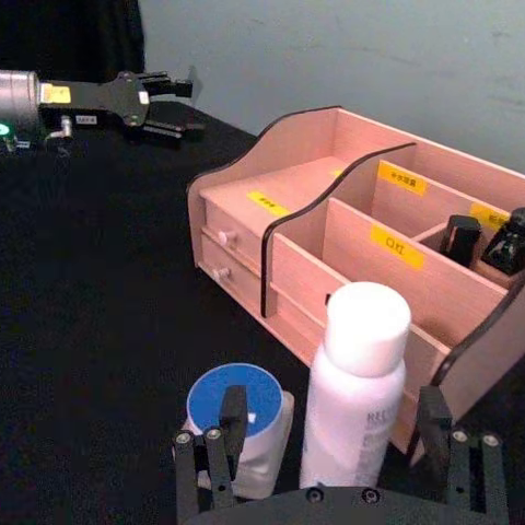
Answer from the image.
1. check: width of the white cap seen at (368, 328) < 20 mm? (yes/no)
No
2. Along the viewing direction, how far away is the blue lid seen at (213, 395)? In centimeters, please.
25 cm
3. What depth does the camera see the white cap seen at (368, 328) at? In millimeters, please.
173 mm
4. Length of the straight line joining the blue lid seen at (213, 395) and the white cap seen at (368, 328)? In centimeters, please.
12 cm
